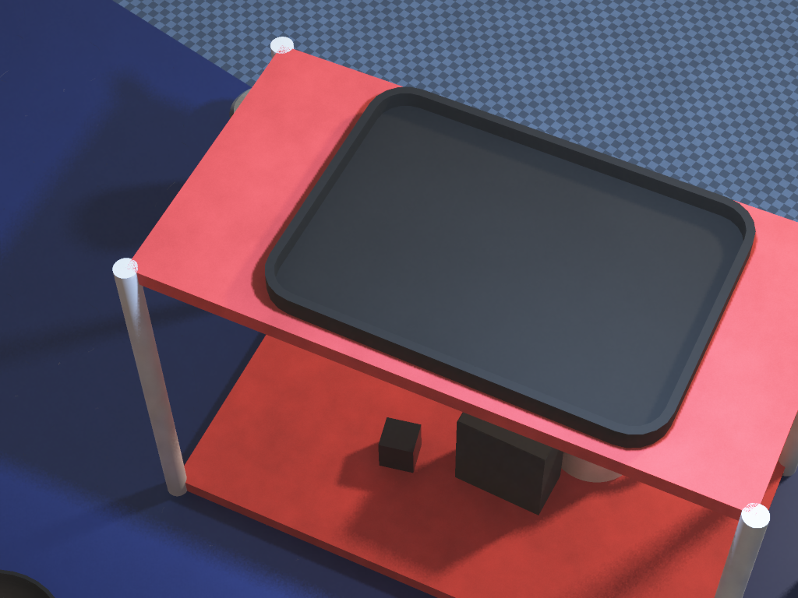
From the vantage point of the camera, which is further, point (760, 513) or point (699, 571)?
point (699, 571)

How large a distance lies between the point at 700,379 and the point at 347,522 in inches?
15.04

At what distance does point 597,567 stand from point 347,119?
0.411 metres

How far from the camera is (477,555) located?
135.5cm

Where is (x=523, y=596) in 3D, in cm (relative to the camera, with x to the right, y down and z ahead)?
(9.8, 23.4, 133.4)

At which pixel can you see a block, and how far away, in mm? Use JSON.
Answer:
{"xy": [400, 444], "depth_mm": 1377}

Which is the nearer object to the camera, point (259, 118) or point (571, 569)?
point (259, 118)

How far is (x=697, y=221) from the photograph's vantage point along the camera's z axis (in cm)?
117.5

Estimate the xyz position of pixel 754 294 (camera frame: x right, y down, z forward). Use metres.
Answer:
(0.239, -0.003, 1.142)

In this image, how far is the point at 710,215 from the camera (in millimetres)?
1178

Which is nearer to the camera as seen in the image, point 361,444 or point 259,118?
point 259,118

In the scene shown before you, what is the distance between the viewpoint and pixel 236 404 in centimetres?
144.0

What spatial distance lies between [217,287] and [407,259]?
0.430 ft

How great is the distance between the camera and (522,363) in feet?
3.638

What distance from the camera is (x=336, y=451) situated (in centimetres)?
141.3

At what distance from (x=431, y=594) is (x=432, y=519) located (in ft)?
0.201

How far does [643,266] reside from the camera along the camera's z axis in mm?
1153

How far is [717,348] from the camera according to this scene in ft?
3.666
